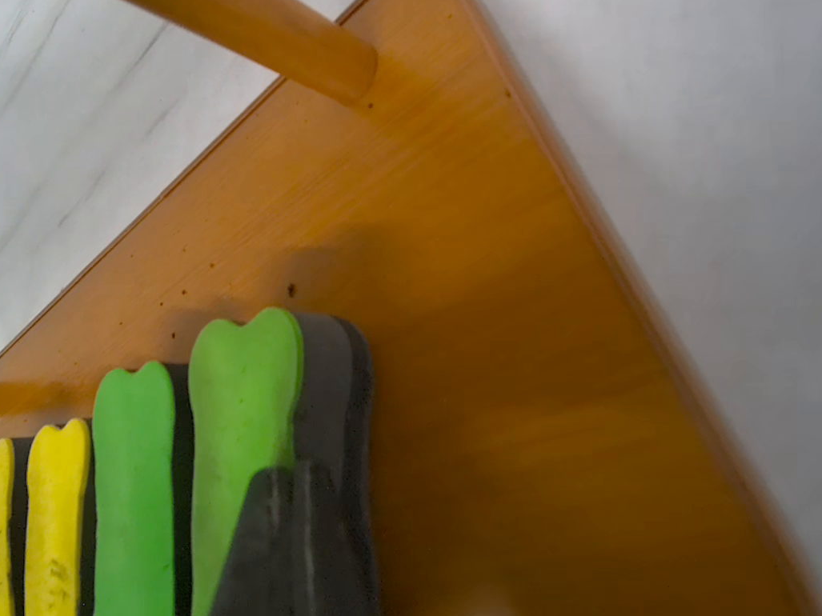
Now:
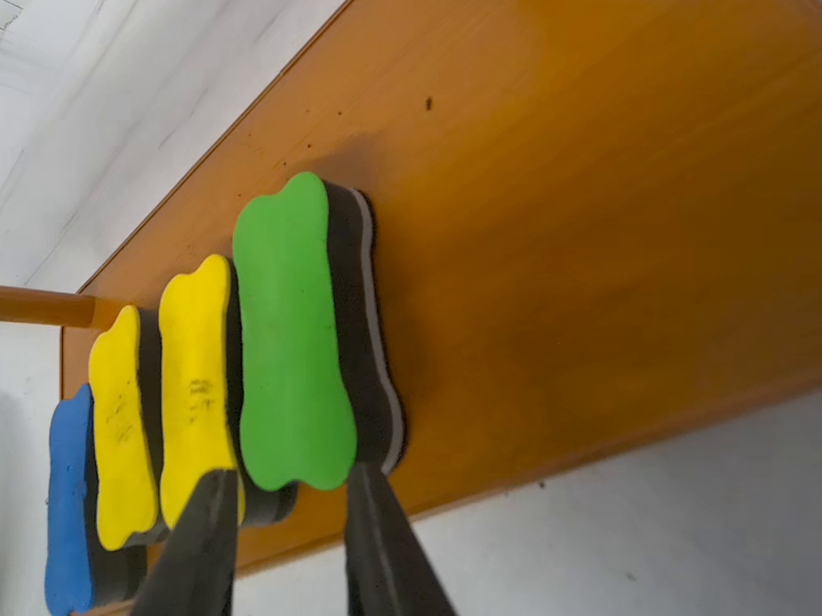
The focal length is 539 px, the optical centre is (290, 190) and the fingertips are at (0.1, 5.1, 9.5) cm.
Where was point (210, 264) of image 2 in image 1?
[74, 431]
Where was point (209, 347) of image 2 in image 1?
[67, 529]
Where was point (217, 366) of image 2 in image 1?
[73, 555]
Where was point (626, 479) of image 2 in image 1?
out of view
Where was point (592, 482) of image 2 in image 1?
out of view
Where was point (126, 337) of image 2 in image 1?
[0, 476]
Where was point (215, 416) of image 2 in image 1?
[69, 613]
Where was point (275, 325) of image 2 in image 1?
[123, 533]
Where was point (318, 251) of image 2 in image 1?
[163, 467]
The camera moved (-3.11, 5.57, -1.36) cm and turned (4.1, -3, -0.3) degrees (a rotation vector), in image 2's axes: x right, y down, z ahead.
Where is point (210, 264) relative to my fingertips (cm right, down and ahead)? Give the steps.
Match in image 1: (74, 431)
Lens distortion: small
Without the rotation = (74, 431) rotated by (-4.1, 3, 0.3) degrees = (98, 472)
Disparity in y = 472 − 264 = 208 px
Pixels from centre = 472 − 190 = 282 px
Depth = (focal length × move down − pixels from centre × move ahead) / disparity = (539 × 5.57 − 282 × (-1.36)) / 208 = (3002.23 − (-383.52)) / 208 = 3385.75 / 208 = 16.3 cm
Right of the camera = (x − centre x) × depth / focal length = (210 − 290) × 16.3 / 539 = -2.4 cm
Down from the camera = (y − centre y) × depth / focal length = (264 − 190) × 16.3 / 539 = 2.2 cm
Offset = (right, down, depth) − fingertips = (-2.4, 2.2, 16.3) − (0.1, 5.1, 9.5) = (-2.5, -2.9, 6.8) cm
Is that point where the fingertips would close? no
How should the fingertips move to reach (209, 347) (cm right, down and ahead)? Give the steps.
Match in image 1: (67, 529)
Lens distortion: small
Without the rotation = (67, 529) rotated by (-4.1, 3, 0.3) degrees = (88, 576)
Disparity in y = 576 − 347 = 229 px
Pixels from centre = 576 − 190 = 386 px
Depth = (focal length × move down − pixels from centre × move ahead) / disparity = (539 × 5.57 − 386 × (-1.36)) / 229 = (3002.23 − (-524.96)) / 229 = 3527.19 / 229 = 15.4 cm
Right of the camera ≈ -2.3 cm
Down from the camera ≈ 4.2 cm
Offset = (right, down, depth) − fingertips = (-2.3, 4.2, 15.4) − (0.1, 5.1, 9.5) = (-2.4, -0.9, 5.9) cm
Is that point where the fingertips would close? no
